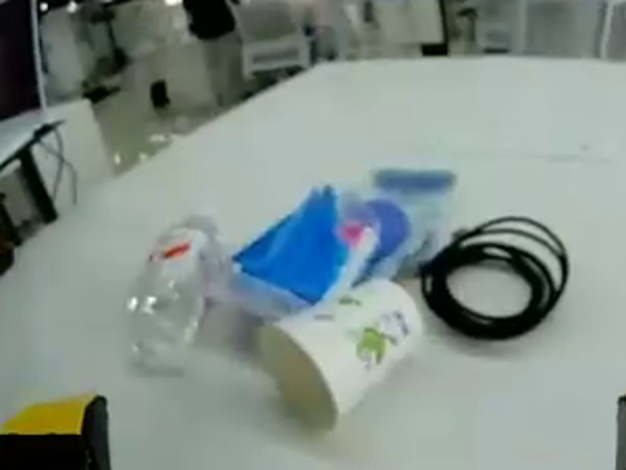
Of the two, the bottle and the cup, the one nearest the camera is the cup.
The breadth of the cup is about 52 mm.
